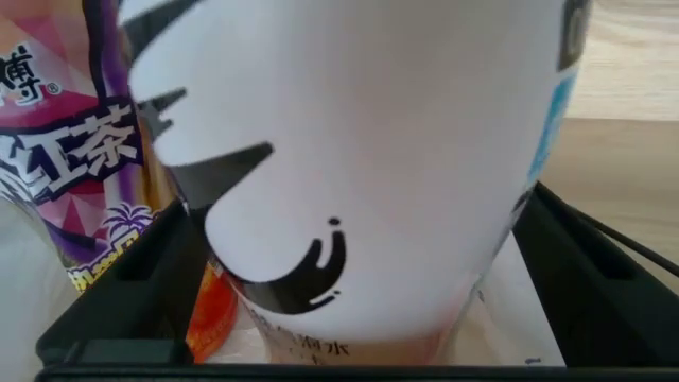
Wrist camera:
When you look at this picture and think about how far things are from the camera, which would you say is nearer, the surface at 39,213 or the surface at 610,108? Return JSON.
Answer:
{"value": "surface at 39,213"}
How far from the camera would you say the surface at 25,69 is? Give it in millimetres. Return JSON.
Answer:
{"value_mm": 80}
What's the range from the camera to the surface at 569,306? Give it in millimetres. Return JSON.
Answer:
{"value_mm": 85}
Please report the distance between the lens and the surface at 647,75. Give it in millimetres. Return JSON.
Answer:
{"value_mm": 308}
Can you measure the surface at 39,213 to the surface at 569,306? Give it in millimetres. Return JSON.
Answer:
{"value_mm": 146}
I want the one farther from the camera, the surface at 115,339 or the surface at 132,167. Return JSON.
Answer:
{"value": "surface at 132,167"}
